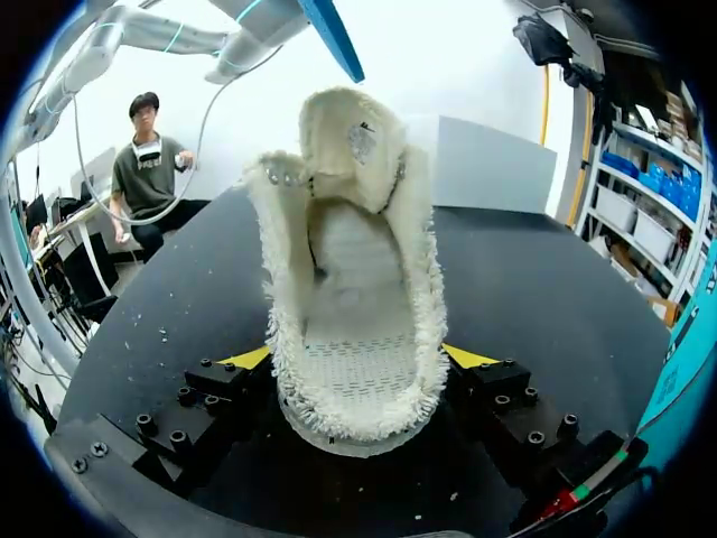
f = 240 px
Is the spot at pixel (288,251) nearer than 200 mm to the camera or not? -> yes
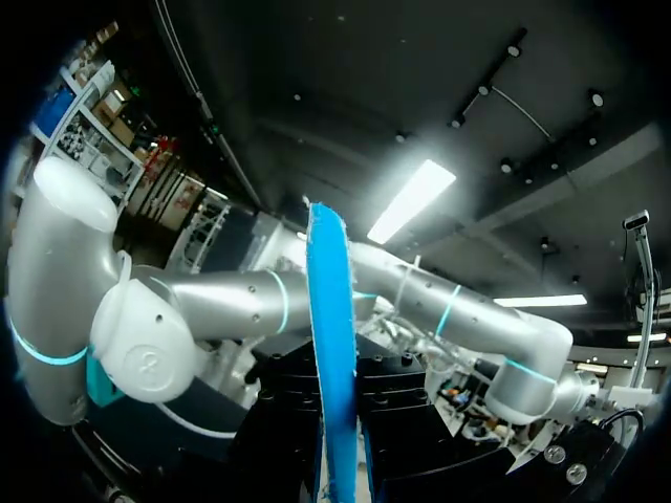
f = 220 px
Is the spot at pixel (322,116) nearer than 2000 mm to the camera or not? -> no
